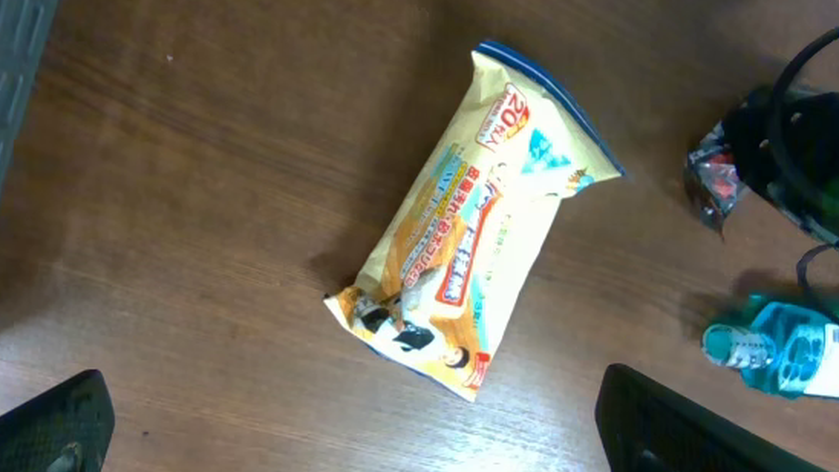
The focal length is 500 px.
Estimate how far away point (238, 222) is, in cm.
32.6
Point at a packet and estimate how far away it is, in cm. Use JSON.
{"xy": [521, 152], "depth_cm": 30.8}
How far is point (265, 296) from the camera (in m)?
0.337
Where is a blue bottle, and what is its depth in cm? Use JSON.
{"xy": [787, 350], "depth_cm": 36.8}
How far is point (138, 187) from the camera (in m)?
0.312
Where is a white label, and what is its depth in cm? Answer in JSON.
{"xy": [821, 385], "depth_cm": 37.1}
